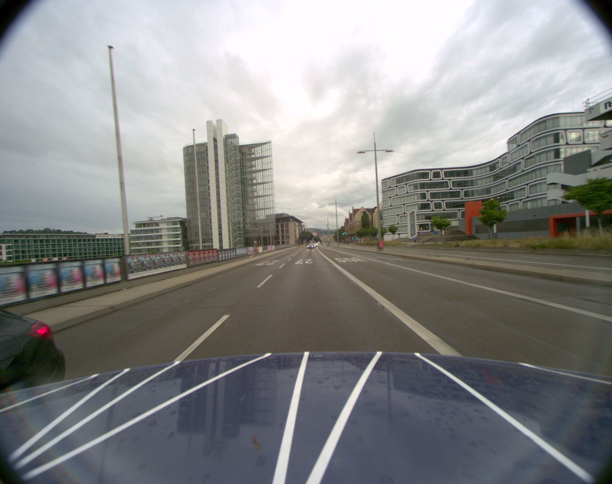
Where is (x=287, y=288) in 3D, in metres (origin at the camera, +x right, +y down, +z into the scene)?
(-0.74, 1.62, 7.89)

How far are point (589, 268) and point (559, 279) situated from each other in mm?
5274

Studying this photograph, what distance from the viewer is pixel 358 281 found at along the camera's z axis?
8.32 m

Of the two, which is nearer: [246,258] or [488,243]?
[246,258]

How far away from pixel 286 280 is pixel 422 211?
252 feet

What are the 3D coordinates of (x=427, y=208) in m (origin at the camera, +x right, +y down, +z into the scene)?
(41.31, -12.34, 73.49)

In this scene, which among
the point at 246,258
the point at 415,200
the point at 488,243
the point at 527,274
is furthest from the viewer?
the point at 415,200

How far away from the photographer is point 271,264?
1778 centimetres

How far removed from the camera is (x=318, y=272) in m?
11.1

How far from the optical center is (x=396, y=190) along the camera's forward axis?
79846 millimetres

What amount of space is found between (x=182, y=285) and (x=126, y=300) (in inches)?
86.2

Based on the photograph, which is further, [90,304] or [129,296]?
[129,296]

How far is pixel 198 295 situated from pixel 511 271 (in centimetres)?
1203

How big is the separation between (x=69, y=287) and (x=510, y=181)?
87.2 metres

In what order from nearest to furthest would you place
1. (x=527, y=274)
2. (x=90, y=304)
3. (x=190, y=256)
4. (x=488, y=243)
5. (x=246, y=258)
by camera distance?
1. (x=90, y=304)
2. (x=527, y=274)
3. (x=190, y=256)
4. (x=246, y=258)
5. (x=488, y=243)

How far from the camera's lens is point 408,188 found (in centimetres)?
7607

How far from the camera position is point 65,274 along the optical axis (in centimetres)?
572

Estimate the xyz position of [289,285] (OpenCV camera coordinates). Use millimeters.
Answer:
(-698, 1604, 8439)

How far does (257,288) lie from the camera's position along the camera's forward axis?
26.5ft

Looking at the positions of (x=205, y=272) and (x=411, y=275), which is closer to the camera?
(x=411, y=275)

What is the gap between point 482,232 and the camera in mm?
50531

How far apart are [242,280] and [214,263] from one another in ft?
19.8

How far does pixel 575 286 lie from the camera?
6.49m
